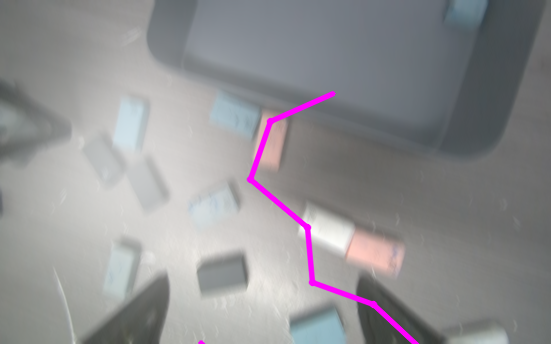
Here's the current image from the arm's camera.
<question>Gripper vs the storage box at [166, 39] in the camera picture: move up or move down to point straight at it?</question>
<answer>Up.</answer>
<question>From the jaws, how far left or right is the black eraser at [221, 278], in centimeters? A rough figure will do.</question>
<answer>Left 4 cm.</answer>
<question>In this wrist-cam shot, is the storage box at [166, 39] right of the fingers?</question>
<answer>No.</answer>
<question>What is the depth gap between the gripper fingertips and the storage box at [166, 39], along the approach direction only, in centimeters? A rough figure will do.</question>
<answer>14 cm.</answer>
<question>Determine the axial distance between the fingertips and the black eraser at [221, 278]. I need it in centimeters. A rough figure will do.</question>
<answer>6 cm.</answer>
